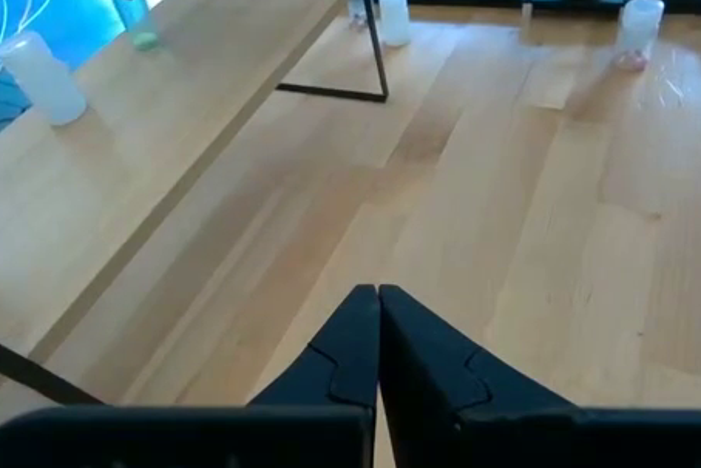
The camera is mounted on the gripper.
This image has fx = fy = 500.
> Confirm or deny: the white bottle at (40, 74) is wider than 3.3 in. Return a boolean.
false
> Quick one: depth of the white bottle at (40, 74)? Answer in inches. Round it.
14
